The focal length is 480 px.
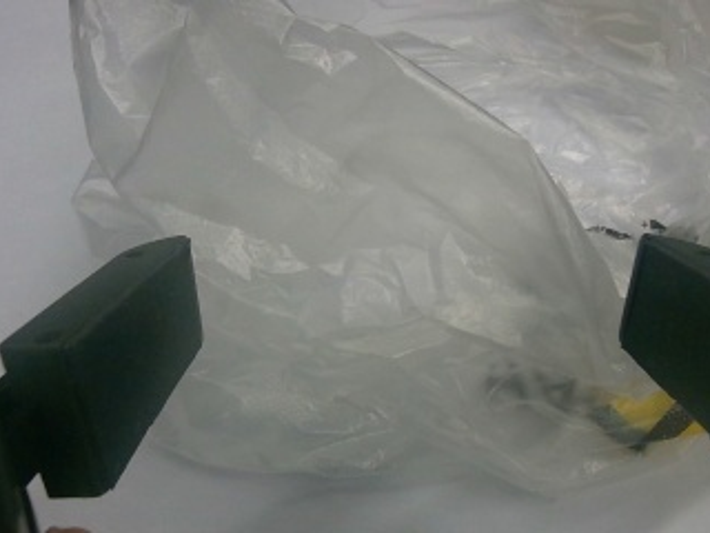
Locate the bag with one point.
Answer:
[373,276]

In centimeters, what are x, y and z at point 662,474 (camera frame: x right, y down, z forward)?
(9.1, 6.2, 13.8)

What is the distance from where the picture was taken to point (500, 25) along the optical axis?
11.43 inches

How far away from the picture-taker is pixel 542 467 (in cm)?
12.8

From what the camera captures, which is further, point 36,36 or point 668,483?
point 36,36

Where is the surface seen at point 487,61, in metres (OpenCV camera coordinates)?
(0.079, -0.122, 0.282)

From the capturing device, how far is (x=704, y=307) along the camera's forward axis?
2.87 inches

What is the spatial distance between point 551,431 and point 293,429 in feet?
0.232

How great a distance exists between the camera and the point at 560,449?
128mm

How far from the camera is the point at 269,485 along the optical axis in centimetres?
12.4

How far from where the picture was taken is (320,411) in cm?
12.7

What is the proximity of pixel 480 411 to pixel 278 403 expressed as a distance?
56mm

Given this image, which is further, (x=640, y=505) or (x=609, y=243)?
(x=609, y=243)

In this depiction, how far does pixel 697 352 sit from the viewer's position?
0.244 ft

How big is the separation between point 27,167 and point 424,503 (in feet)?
0.629

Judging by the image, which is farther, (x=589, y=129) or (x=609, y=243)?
(x=589, y=129)

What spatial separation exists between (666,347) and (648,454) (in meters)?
0.081

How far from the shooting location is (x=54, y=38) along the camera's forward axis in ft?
0.878
